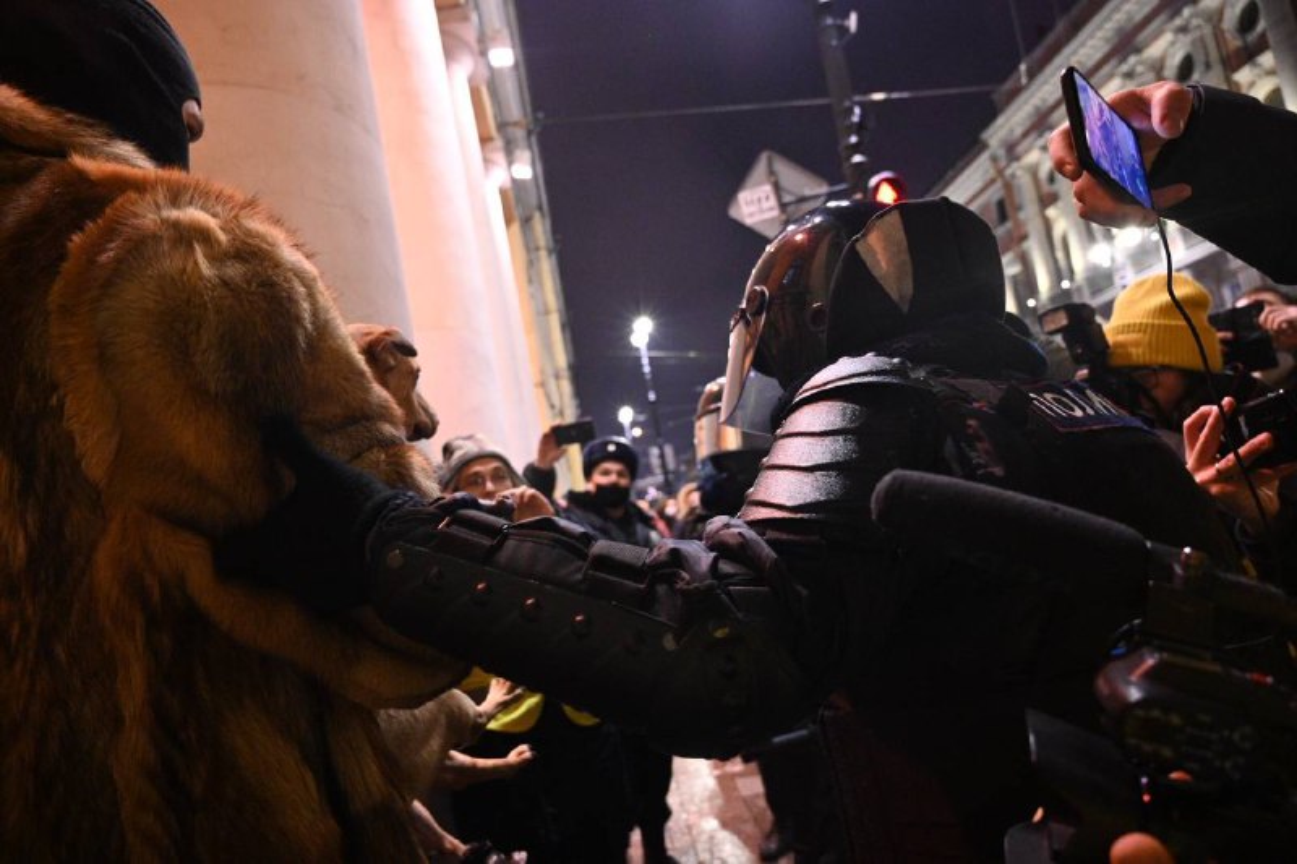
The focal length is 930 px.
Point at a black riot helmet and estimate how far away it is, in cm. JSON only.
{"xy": [858, 295], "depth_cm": 106.8}
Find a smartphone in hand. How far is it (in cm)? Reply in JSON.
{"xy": [1104, 140], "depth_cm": 87.0}
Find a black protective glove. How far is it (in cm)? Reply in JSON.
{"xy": [312, 526], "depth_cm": 77.0}
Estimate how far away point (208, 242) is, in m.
0.81
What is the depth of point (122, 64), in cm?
92.9
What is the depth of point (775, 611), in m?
0.77
